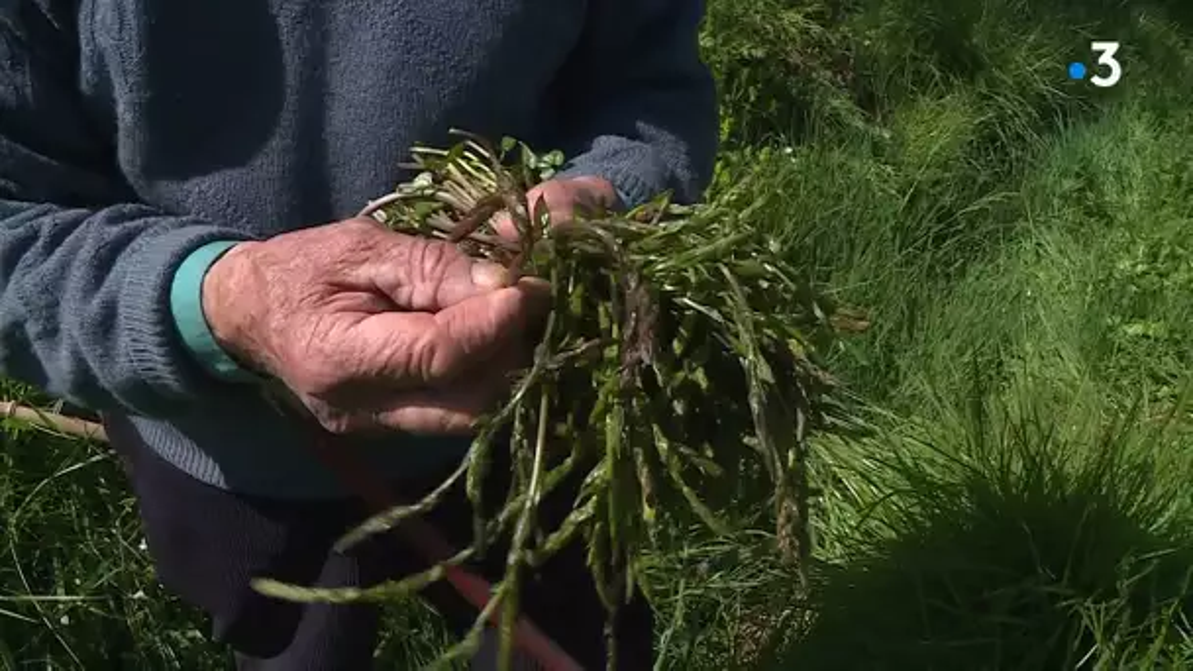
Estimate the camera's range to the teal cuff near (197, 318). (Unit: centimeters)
approximately 97.3 centimetres
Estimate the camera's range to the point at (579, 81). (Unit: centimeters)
approximately 115.8 centimetres
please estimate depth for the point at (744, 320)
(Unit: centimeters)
approximately 93.9 centimetres
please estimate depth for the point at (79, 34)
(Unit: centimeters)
approximately 101.3 centimetres
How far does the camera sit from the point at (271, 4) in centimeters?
approximately 102.0 centimetres
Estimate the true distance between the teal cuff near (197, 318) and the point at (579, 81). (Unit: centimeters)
approximately 27.6 centimetres
